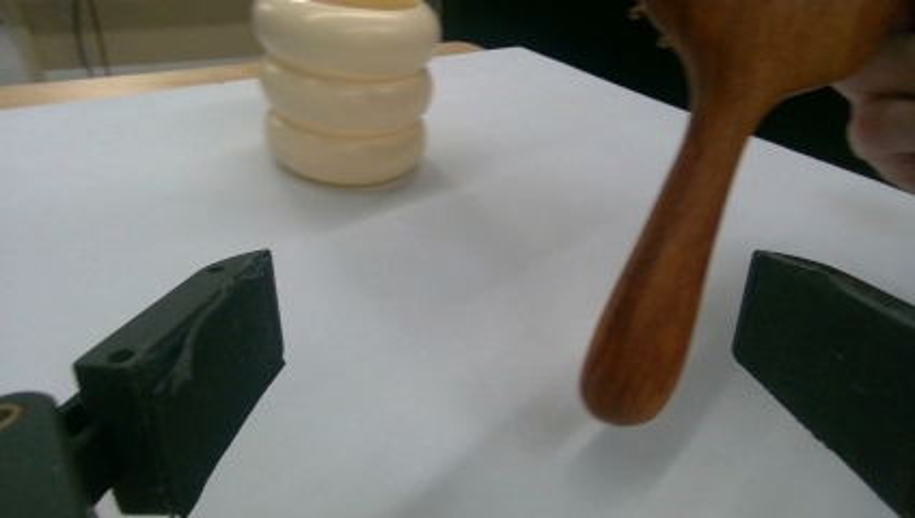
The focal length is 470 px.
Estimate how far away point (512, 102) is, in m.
0.453
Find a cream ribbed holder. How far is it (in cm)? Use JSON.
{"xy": [350, 48], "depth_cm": 23.5}
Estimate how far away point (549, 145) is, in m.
0.386
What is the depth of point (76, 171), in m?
0.261
